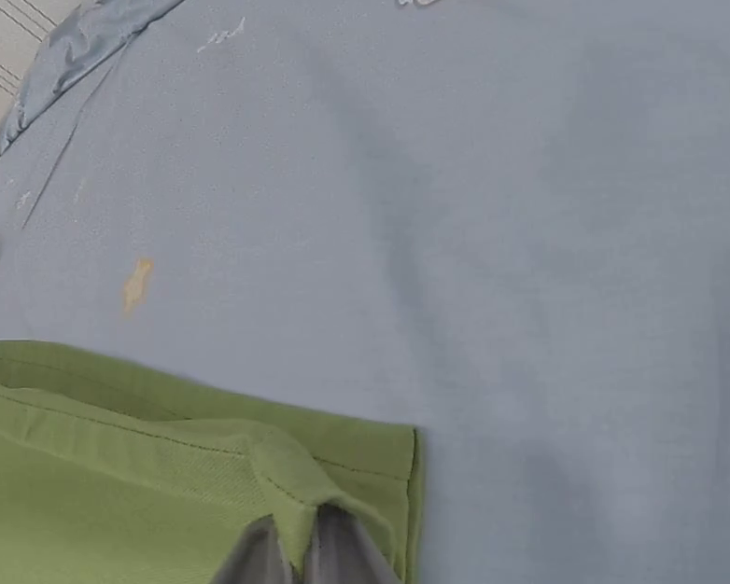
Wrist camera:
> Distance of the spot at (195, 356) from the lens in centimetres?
19.7 centimeters
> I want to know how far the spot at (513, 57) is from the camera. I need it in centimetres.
17.5 centimeters
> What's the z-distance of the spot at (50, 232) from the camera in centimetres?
39.8 centimeters
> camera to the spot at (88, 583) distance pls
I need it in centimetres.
15.3 centimeters
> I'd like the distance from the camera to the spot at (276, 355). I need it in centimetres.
17.2 centimeters
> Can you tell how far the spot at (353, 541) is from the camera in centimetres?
7.7 centimeters
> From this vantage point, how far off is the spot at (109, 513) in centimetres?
16.7 centimeters
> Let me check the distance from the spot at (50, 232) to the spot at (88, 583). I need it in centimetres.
35.6 centimeters
